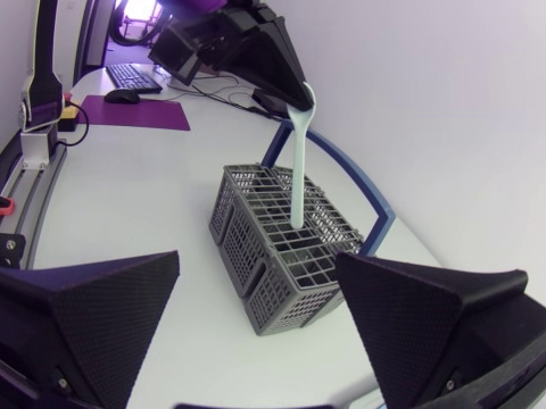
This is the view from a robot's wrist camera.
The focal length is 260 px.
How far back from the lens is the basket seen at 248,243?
31.1 centimeters
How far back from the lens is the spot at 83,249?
28.8 centimeters
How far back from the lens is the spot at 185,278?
33.0 centimeters
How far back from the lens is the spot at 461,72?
51.7 centimeters
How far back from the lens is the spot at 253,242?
30.2 centimeters
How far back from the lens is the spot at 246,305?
32.3 centimeters
